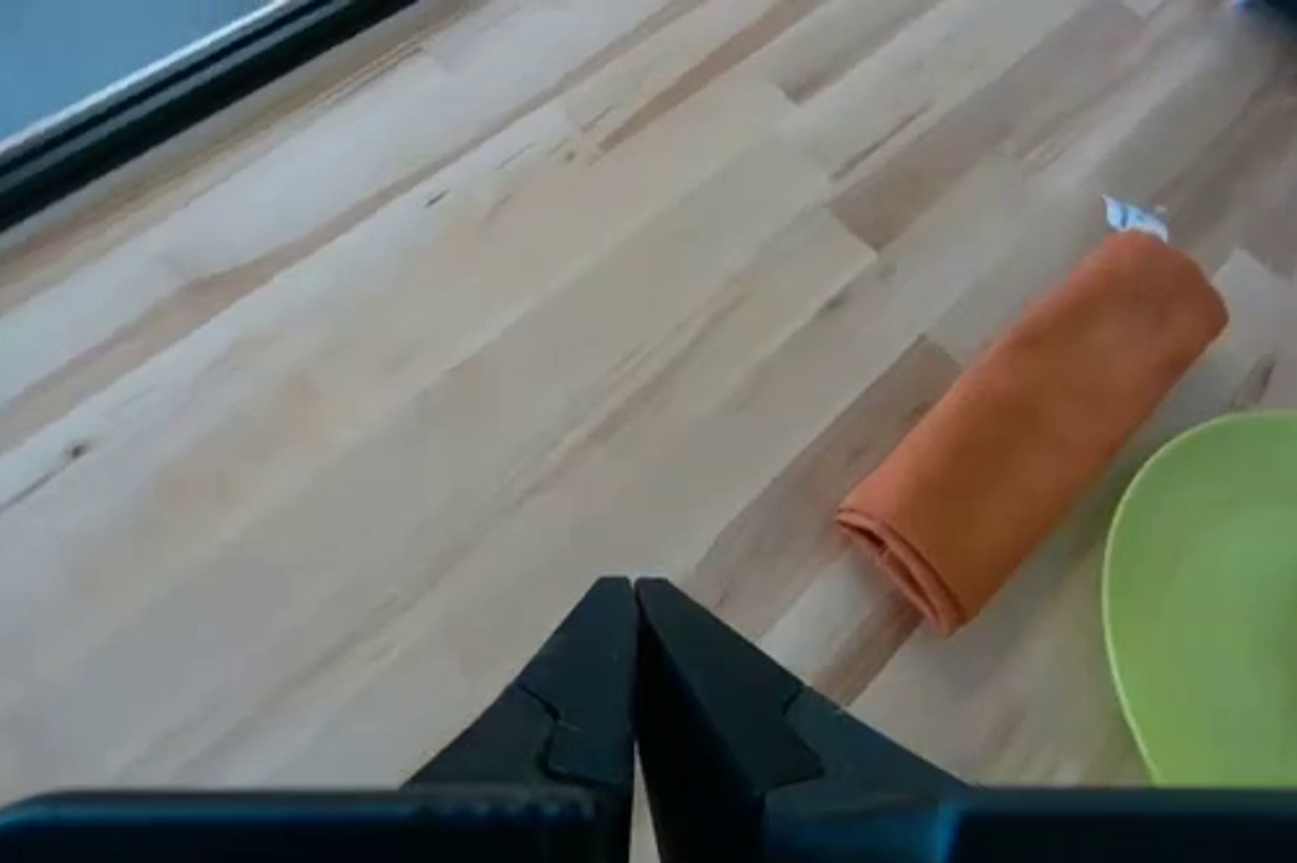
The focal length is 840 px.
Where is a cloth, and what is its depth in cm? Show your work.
Position in the image: (1033, 427)
Edge pixels: (976, 360), (1103, 471)
Size in pixels = √((1103 - 976)² + (471 - 360)²) = 169 px
Actual size ≈ 7.6 cm
Distance = focal length · actual size / size in pixels = 840 · 7.6 / 169 = 37.8 cm
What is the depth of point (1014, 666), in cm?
36.7
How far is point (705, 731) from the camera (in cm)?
7.1
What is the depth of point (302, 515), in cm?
35.1
